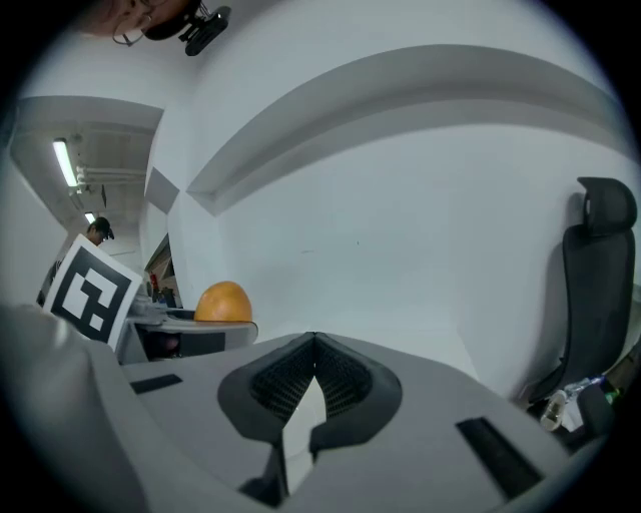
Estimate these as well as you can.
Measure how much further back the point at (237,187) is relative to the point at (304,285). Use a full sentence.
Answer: Depth-wise, the point at (237,187) exceeds the point at (304,285) by 3.9 inches.
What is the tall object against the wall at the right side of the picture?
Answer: It is an office chair with a headrest.
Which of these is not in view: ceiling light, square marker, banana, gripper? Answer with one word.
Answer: Banana
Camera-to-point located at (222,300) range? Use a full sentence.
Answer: The camera is separated from the point located at (222,300) by 5.6 inches.
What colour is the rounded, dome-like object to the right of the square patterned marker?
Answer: The rounded object is orange.
